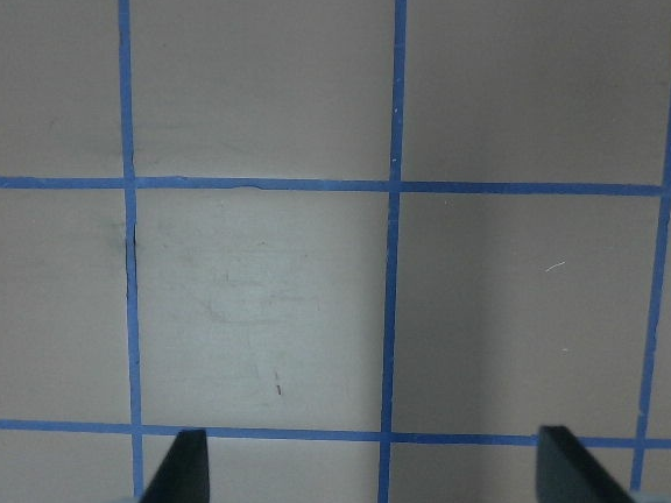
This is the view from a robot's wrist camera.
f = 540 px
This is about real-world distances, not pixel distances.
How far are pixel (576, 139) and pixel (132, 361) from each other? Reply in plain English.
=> I'd say 45.5 cm.
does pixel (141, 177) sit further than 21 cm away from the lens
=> yep
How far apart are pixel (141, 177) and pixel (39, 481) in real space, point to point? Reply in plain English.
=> My estimate is 32.2 cm.
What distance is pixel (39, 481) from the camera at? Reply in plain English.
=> Looks like 53.3 cm.
